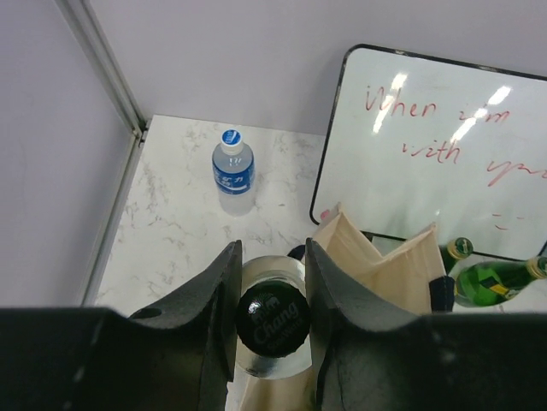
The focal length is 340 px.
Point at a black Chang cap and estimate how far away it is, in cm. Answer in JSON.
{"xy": [272, 314], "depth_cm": 10.3}
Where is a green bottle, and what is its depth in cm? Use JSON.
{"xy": [491, 282], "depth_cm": 49.1}
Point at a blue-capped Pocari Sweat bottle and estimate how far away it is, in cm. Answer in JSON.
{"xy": [232, 154], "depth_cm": 46.1}
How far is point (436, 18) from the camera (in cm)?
44.8
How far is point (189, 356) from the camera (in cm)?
5.0
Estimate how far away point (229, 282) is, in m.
0.10
